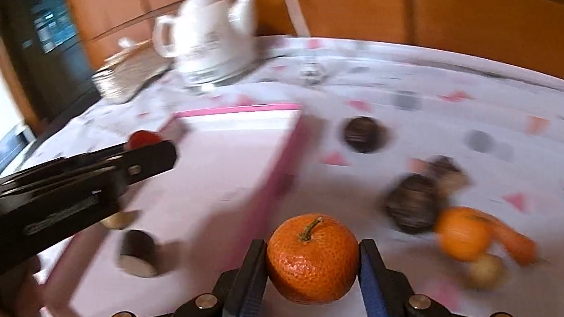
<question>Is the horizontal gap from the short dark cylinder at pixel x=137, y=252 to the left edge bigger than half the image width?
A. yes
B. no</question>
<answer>B</answer>
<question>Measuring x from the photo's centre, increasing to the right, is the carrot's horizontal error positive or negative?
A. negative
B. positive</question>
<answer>B</answer>
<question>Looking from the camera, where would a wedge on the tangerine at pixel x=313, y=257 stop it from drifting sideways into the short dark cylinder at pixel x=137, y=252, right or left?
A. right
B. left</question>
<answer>B</answer>
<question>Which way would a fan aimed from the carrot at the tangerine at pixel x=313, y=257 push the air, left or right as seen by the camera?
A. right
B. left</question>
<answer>B</answer>
